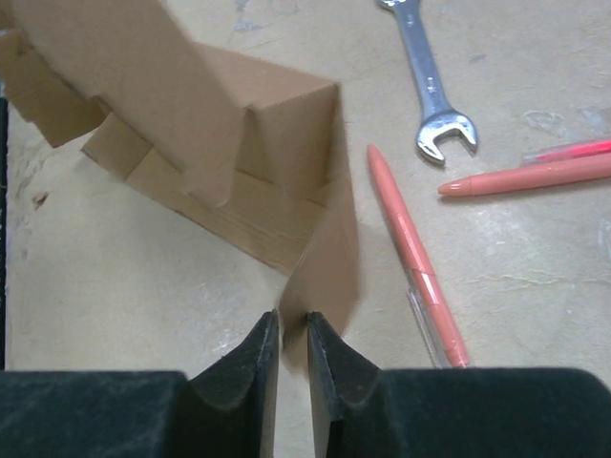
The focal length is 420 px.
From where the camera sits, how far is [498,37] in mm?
265

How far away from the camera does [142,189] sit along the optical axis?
0.30 meters

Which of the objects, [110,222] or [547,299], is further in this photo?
[110,222]

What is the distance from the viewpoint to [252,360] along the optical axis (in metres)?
0.09

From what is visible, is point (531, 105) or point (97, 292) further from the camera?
point (97, 292)

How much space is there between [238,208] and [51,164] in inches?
8.13

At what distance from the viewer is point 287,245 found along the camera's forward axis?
0.24 meters

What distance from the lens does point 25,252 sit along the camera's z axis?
1.033 feet

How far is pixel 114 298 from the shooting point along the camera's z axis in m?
0.27

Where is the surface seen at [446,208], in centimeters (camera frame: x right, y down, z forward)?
(7.7, -1.1, 22.7)

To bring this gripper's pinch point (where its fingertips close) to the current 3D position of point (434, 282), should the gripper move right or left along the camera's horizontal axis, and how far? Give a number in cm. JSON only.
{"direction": "right", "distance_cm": 6.8}

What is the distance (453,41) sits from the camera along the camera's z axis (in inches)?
10.82

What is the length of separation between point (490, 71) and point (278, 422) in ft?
0.78

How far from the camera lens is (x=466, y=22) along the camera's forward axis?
0.28m

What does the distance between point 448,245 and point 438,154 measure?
5.4 centimetres

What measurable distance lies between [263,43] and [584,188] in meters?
0.25

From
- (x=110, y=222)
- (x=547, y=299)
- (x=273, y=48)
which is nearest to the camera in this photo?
(x=547, y=299)

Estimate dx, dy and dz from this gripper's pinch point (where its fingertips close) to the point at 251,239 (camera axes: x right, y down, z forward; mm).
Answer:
(-29, -22, 104)

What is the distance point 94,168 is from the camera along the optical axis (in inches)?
13.03

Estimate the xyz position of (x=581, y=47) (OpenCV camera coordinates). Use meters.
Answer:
(0.162, -0.107, 0.244)

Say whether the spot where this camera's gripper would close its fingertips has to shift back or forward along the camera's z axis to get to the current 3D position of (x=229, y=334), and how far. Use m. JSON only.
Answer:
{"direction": "forward", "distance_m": 0.086}

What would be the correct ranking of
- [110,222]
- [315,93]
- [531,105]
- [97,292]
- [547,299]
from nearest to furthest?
[315,93] < [547,299] < [531,105] < [97,292] < [110,222]

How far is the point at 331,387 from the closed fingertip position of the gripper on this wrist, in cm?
7.3

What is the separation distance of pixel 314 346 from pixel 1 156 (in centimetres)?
40.1

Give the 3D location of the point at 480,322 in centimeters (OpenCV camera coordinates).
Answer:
(8.4, 4.4, 19.8)

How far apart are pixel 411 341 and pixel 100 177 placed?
0.864 feet

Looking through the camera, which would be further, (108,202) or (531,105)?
(108,202)
